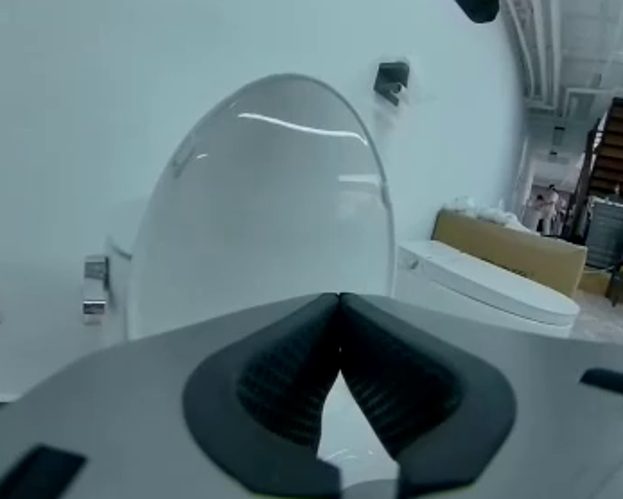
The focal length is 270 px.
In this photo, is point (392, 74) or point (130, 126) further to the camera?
point (392, 74)

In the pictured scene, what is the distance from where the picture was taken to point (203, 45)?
0.44m

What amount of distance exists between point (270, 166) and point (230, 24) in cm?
43.4

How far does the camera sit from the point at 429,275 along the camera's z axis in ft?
3.29

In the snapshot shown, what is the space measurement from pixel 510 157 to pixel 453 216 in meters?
2.42

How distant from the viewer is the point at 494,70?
164.4 cm

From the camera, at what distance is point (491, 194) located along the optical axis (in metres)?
2.48

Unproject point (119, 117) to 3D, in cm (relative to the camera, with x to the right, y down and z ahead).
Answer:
(-36.8, -21.9, 41.6)

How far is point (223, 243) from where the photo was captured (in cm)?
28.6

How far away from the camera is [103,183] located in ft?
1.48

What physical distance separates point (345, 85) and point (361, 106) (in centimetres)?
11.1

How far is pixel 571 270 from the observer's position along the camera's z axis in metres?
1.07

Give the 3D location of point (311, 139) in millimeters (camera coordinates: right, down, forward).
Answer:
(-2, -140, 328)

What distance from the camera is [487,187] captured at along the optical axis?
2.29m

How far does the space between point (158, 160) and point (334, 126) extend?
0.38 metres

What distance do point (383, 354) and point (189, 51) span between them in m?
0.61

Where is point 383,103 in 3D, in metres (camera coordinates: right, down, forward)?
(0.264, -0.531, 0.873)

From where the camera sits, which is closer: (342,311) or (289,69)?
(342,311)

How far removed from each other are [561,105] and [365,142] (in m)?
5.04

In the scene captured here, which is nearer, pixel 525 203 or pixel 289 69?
pixel 289 69

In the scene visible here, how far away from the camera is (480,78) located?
4.754 ft

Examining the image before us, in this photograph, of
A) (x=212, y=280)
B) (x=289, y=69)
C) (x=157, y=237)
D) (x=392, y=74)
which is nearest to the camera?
(x=157, y=237)

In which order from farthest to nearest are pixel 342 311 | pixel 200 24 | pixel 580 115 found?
pixel 580 115
pixel 200 24
pixel 342 311
